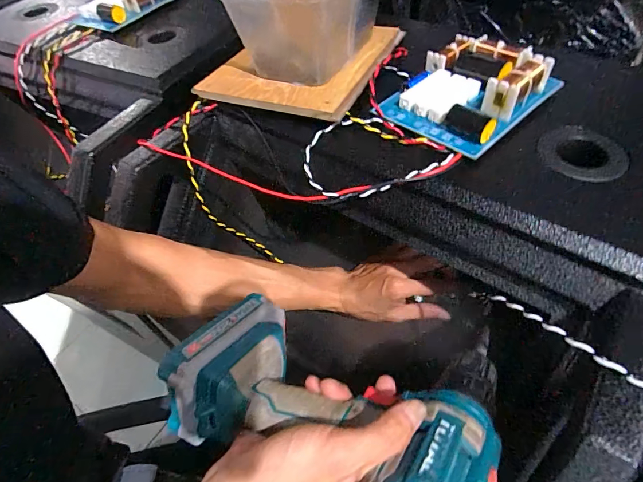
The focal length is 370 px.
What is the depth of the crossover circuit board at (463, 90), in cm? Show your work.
Edge pixels: (380, 107), (564, 83)
Actual size ≈ 17.8 cm
Apparent size = √((564 - 380)² + (107 - 83)²) = 186 px
Depth = focal length × actual size / apparent size = 370 × 17.8 / 186 = 35.4 cm
